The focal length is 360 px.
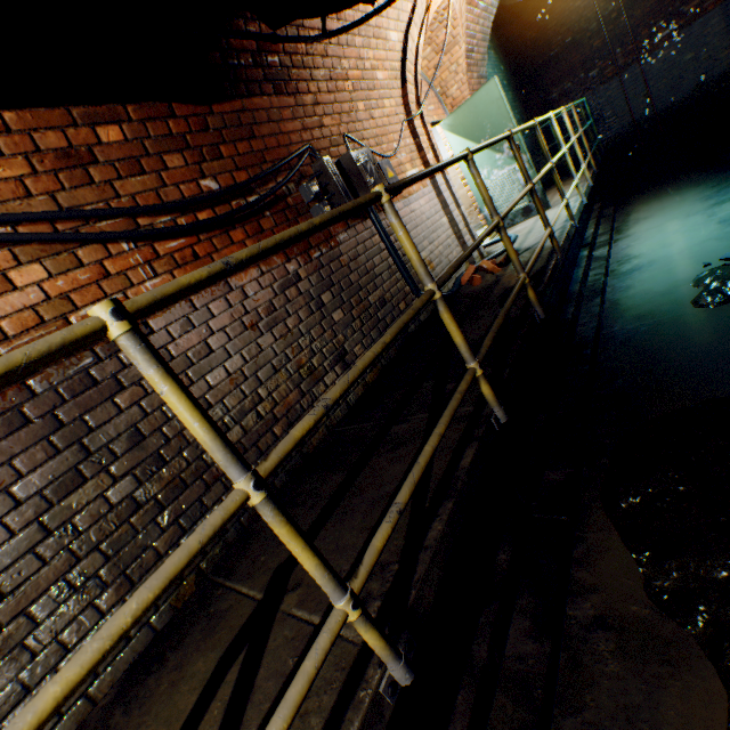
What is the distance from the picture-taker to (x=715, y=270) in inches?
139

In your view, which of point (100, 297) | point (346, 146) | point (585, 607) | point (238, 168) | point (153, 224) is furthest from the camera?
point (346, 146)

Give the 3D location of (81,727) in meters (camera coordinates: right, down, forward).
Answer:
(-1.23, 1.57, 1.59)

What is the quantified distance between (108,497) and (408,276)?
3265mm

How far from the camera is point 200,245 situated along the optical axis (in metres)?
2.45

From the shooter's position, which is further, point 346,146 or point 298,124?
point 346,146

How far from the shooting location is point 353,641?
1229 millimetres

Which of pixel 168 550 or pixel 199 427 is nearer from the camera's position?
pixel 199 427

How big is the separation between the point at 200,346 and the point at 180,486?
0.85 meters

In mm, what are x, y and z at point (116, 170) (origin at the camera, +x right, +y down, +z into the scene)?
(-1440, -1129, 2119)

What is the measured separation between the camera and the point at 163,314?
2.21m

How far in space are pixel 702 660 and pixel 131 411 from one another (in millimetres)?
2835

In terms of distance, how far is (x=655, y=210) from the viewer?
6.22 meters

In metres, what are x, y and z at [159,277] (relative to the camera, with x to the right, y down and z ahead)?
(-1.25, -0.53, 2.22)

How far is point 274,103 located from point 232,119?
52cm

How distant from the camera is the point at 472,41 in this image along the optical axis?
21.0 feet

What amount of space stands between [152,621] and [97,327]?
6.05 ft

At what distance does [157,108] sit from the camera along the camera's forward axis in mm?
2299

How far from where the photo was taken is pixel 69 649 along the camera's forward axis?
1.63m

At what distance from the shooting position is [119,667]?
1732 mm

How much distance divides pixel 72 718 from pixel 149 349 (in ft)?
6.31

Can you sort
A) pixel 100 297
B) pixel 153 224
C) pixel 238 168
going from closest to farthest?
pixel 100 297, pixel 153 224, pixel 238 168
